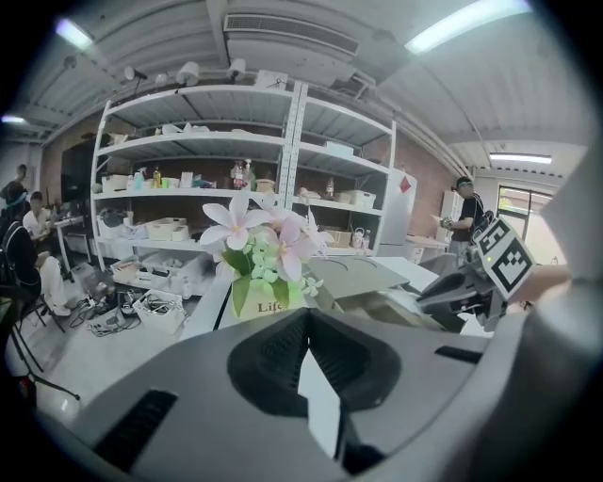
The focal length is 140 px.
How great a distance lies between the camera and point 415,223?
2396 millimetres

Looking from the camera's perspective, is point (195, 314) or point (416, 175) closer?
point (195, 314)

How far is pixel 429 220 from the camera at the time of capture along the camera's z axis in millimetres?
2484

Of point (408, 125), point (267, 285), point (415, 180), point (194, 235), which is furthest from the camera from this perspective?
point (408, 125)

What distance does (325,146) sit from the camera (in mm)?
1033

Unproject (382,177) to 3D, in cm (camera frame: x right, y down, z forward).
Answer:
(82.3, -65.8, 129.3)

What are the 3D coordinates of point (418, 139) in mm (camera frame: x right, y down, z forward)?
(1981, -1743, 1733)

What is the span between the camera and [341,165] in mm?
1290

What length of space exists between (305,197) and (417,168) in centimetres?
255.1

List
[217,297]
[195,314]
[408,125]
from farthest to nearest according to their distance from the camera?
1. [408,125]
2. [217,297]
3. [195,314]

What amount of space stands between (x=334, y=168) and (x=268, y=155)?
2.444 ft

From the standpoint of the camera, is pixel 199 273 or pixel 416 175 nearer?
pixel 199 273

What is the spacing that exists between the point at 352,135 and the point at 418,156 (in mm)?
1771

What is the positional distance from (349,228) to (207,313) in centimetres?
188.7

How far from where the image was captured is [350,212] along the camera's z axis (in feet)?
6.112

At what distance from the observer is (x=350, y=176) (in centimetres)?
171.9

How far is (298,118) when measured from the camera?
2.894 ft

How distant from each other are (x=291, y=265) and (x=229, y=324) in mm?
159

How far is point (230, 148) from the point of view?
1.056 m

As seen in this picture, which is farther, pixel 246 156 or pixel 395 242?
pixel 395 242

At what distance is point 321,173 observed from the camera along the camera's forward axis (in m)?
1.676

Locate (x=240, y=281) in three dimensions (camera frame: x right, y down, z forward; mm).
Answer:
(-77, 50, 164)

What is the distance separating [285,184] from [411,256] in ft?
6.321
